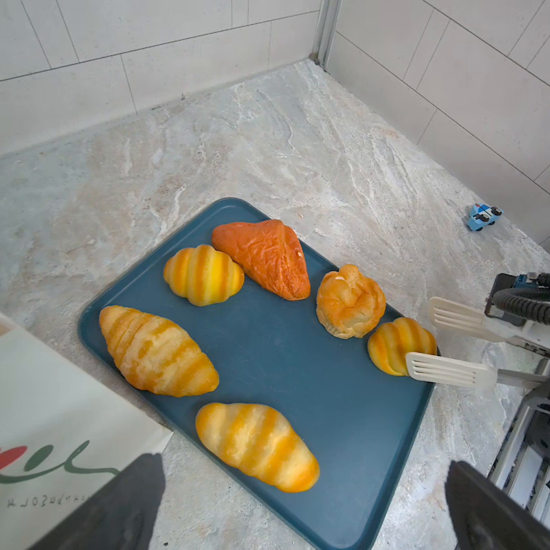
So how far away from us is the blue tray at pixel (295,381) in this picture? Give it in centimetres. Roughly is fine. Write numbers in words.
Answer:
Thirty-six centimetres
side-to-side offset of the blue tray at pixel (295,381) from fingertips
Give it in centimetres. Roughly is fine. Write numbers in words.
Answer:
Left: one centimetre
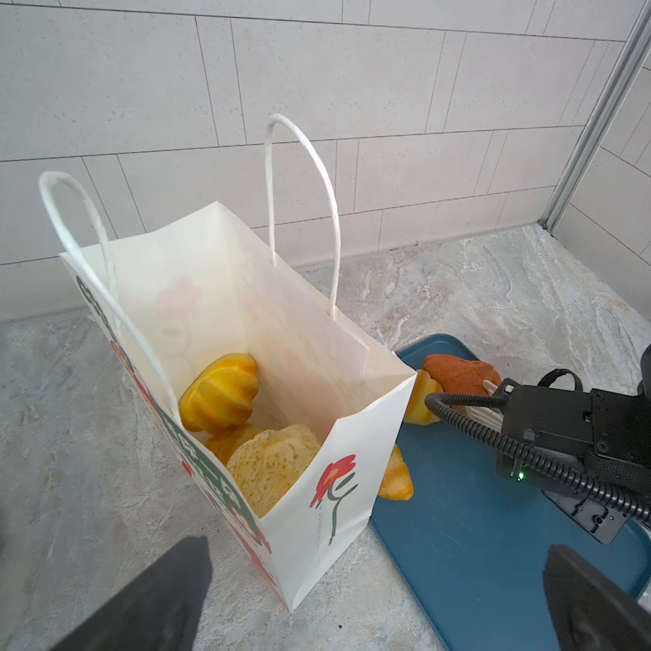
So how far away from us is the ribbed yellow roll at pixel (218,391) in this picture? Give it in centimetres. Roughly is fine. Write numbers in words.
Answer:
Thirty-seven centimetres
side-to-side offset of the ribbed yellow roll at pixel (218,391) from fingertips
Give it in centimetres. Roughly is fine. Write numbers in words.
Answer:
Left: sixteen centimetres
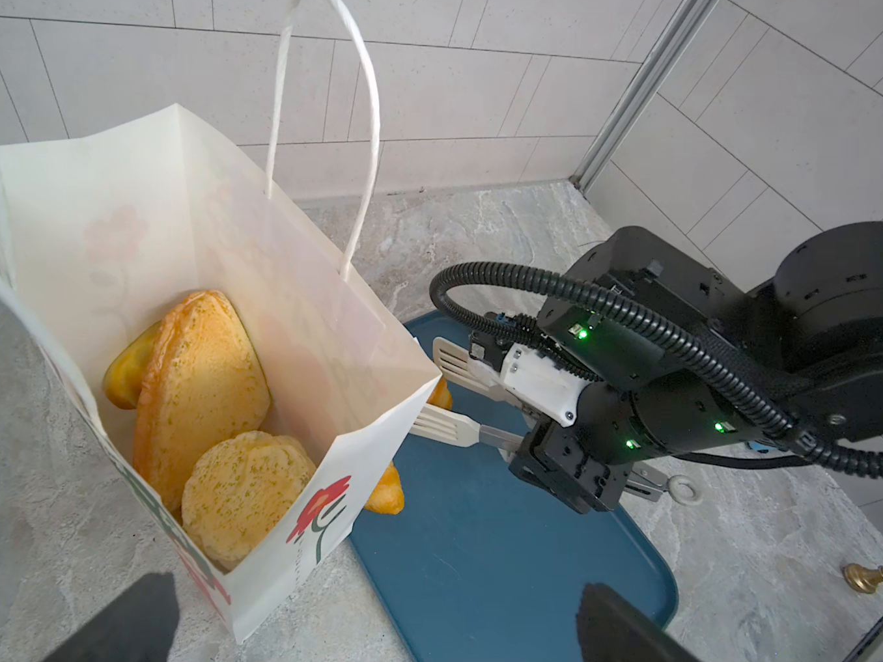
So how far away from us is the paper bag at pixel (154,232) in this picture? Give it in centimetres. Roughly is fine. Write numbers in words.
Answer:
Twenty-eight centimetres
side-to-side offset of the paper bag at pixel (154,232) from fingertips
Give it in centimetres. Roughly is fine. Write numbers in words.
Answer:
Left: fourteen centimetres
